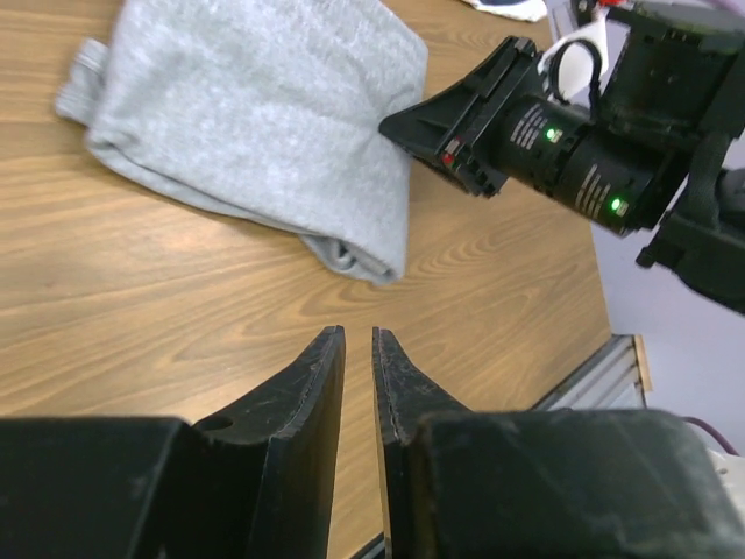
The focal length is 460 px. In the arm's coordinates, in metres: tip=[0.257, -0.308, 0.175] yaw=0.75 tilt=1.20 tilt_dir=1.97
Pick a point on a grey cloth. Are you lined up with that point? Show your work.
Grey cloth: at (245, 107)
Spot straight below the gripper: (189, 350)
Gap right in the picture ≈ 0.016 m
Gap up in the picture ≈ 0.154 m
Picture right, in the arm's axes = (cos(yaw), sin(yaw)) = (cos(0.75), sin(0.75)) = (0.732, 0.682)
Picture up, in the arm's axes = (-sin(yaw), cos(yaw)) = (-0.682, 0.732)
Move = gap right × picture right + gap up × picture up = 0.016 × (0.732, 0.682) + 0.154 × (-0.682, 0.732) = (-0.093, 0.124) m
Goal = tip + move = (0.257, -0.308) + (-0.093, 0.124) = (0.164, -0.184) m
Length of the move = √((-0.093)² + 0.124²) = 0.155 m
Lined up (within 0.02 m)? 0.155 ≥ 0.02, so no
